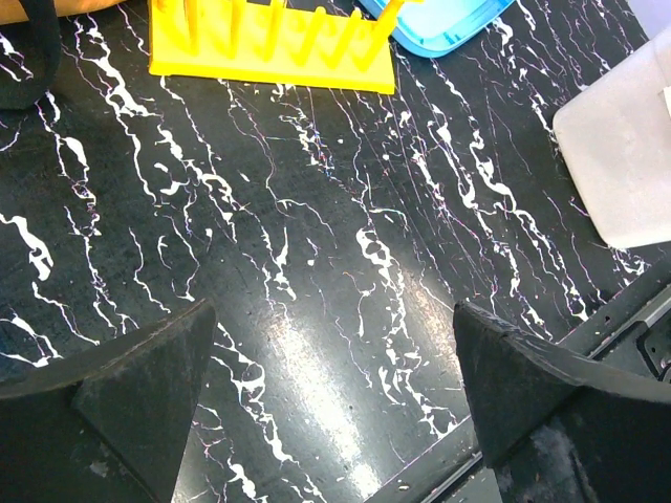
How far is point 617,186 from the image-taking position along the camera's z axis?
17.20 inches

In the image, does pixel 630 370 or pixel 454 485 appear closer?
pixel 454 485

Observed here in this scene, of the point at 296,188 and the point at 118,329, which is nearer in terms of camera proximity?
the point at 118,329

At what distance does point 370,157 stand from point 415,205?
0.216 ft

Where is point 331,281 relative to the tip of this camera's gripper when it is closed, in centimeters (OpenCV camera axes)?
(-0.3, 0.4, 21.7)

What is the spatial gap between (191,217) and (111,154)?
8.1 cm

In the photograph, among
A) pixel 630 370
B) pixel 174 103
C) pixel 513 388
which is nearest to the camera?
pixel 513 388

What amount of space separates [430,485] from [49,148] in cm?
42.4

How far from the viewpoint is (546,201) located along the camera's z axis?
1.531ft

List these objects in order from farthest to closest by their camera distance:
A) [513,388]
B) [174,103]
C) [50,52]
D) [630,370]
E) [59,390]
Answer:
[630,370], [174,103], [50,52], [513,388], [59,390]

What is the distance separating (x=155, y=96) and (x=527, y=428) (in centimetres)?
37.4

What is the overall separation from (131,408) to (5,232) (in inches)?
11.47

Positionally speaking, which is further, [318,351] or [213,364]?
[318,351]

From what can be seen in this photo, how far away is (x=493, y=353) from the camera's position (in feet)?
0.362

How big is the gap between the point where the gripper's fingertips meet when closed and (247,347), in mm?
204

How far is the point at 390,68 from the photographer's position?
16.55 inches

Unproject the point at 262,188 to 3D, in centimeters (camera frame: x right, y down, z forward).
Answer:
(-6.6, -6.0, 36.5)

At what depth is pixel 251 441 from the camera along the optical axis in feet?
1.043

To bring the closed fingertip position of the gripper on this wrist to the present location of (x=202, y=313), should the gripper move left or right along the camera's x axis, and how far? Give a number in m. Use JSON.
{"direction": "left", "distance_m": 0.043}

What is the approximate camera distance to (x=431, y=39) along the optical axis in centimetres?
45.7

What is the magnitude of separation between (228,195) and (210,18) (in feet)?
0.542

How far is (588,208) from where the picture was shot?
1.567 feet

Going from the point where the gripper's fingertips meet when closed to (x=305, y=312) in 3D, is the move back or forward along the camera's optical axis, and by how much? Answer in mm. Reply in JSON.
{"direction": "forward", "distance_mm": 204}

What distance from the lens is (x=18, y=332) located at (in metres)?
0.286

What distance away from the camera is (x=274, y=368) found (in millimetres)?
335

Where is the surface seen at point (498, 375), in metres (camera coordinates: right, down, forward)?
(0.043, 0.032, 0.107)

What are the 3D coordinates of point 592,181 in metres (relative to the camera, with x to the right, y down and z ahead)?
(0.291, -0.084, 0.460)
